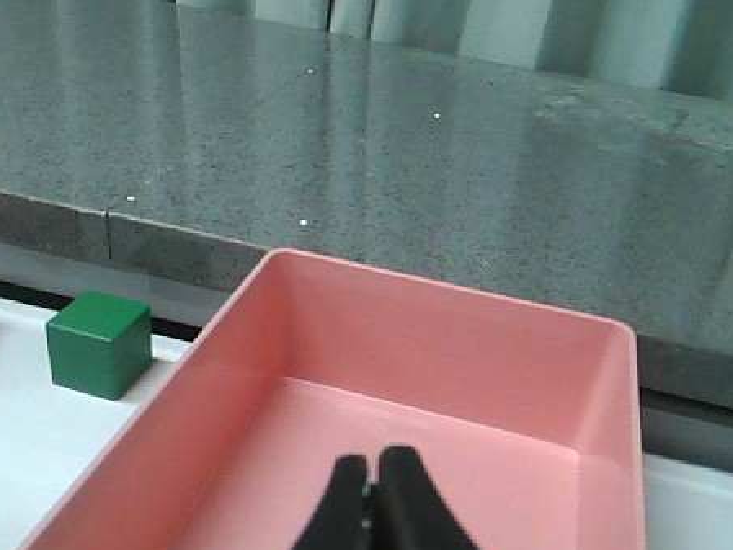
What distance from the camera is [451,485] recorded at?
1.593 feet

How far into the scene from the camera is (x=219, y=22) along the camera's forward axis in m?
1.010

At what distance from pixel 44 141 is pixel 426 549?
0.646 m

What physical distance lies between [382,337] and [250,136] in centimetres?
26.9

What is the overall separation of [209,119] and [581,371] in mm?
414

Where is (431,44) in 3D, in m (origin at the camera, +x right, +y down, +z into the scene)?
(0.081, -0.285, 1.000)

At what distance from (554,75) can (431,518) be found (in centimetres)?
94.3

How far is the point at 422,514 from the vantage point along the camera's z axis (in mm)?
92

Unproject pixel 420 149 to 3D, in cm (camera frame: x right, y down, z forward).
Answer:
(4.9, -11.4, 72.6)

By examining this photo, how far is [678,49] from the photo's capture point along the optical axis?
944 millimetres

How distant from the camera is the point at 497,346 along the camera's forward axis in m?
0.508

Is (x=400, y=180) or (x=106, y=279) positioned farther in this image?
(x=400, y=180)

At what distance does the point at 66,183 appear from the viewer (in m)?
0.596

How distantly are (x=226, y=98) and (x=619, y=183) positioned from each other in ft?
1.242

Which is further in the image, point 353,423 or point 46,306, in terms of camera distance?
point 46,306

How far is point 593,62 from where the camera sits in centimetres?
97.8

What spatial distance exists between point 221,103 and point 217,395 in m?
0.395

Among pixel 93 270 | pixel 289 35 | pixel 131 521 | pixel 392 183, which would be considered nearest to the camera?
pixel 131 521

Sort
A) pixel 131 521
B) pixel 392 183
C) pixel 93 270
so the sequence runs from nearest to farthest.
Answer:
1. pixel 131 521
2. pixel 93 270
3. pixel 392 183

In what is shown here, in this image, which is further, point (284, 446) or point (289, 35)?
point (289, 35)

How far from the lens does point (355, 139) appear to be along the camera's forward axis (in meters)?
0.731

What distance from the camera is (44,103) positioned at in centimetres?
72.8

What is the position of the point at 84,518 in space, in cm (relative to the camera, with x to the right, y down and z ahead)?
(-12.0, 10.3, 34.1)
